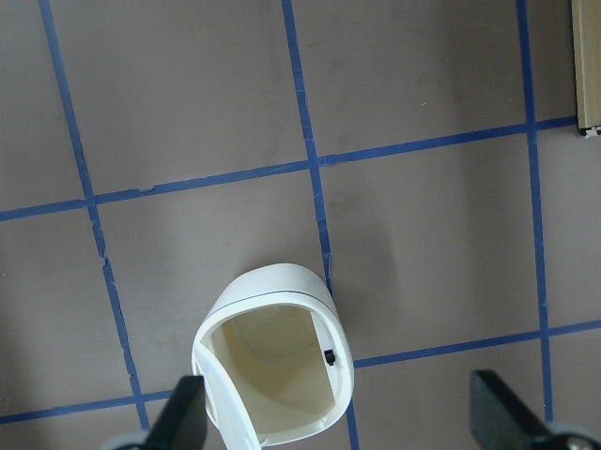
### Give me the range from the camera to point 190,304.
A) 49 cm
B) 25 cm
A

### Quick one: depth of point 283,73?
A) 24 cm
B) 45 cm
B

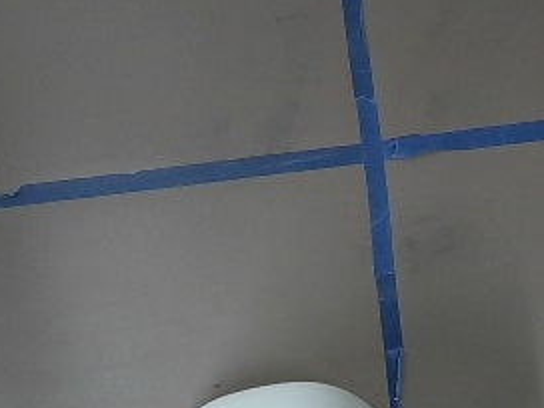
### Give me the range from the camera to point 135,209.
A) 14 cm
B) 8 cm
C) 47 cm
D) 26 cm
C

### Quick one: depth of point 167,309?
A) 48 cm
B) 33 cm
A

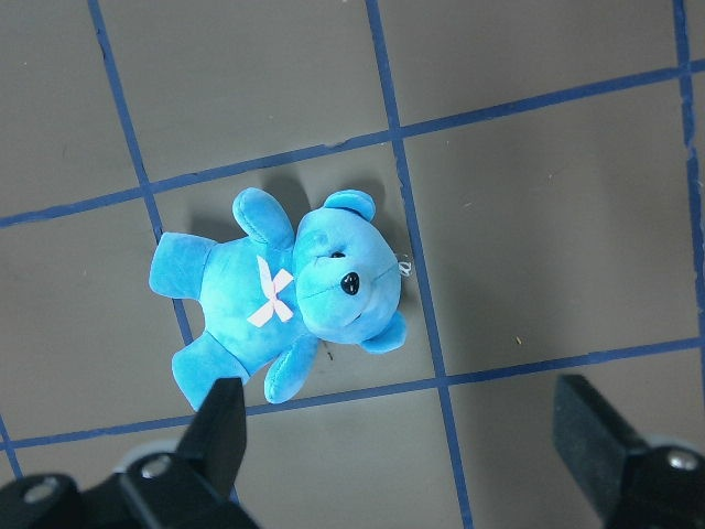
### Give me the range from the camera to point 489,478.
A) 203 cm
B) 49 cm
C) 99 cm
B

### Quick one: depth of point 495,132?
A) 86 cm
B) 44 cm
B

